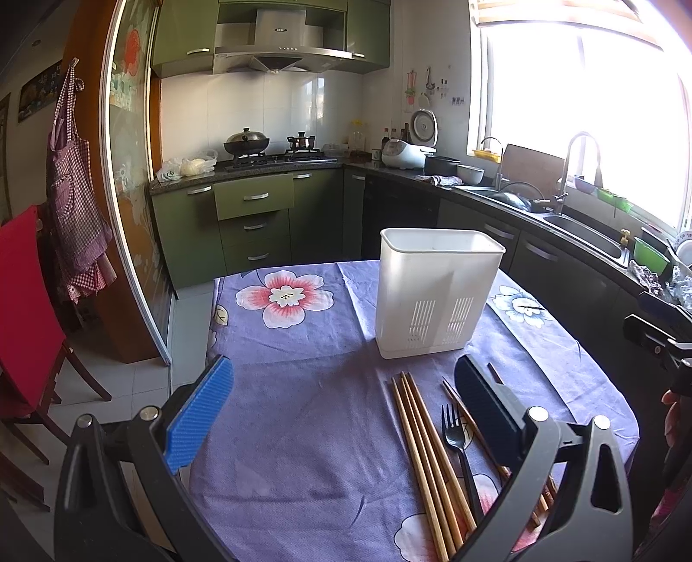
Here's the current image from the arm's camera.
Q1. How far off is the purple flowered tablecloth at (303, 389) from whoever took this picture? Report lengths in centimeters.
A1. 29.1 cm

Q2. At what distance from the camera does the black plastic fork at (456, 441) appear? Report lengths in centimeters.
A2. 22.6 cm

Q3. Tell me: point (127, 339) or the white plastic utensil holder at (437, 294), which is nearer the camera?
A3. the white plastic utensil holder at (437, 294)

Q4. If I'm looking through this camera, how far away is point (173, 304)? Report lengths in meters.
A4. 1.546 m

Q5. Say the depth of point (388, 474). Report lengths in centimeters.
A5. 20.3 cm

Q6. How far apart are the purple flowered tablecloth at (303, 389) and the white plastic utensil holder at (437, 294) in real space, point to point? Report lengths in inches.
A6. 7.4 in

